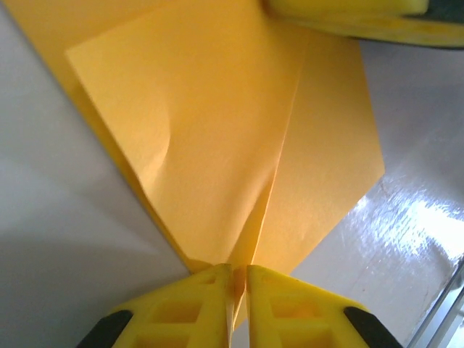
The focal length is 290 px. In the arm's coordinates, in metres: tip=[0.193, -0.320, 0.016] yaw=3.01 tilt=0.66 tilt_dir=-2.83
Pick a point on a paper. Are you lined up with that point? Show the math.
Paper: pixel (218, 130)
Spot straight below the gripper: (235, 278)
Offset right in the picture ~ -0.006 m
Offset up in the picture ~ 0.049 m
Picture right, in the arm's axes = (cos(yaw), sin(yaw)) = (cos(3.01), sin(3.01)) = (-0.991, 0.131)
Picture up, in the arm's axes = (-sin(yaw), cos(yaw)) = (-0.131, -0.991)
Move = offset right * picture right + offset up * picture up = -0.006 * (-0.991, 0.131) + 0.049 * (-0.131, -0.991) = (0.000, -0.049) m
New position = tip + move = (0.193, -0.320) + (0.000, -0.049) = (0.193, -0.369) m
Distance to move = sqrt(0.000**2 + (-0.049)**2) = 0.049 m
Lined up (within 0.02 m)? 0.049 >= 0.02, so no
